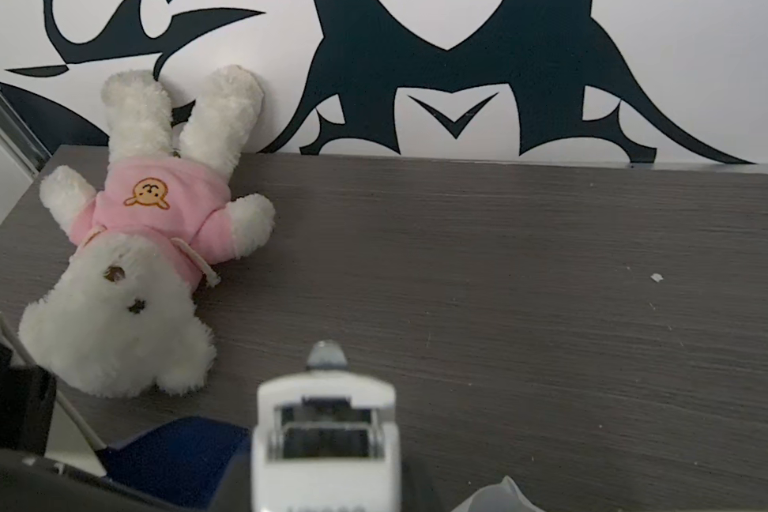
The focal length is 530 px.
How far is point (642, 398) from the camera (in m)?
0.360
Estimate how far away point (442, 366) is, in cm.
40.9
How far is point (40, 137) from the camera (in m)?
0.740
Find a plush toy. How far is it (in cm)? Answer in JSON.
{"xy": [114, 330], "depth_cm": 40.3}
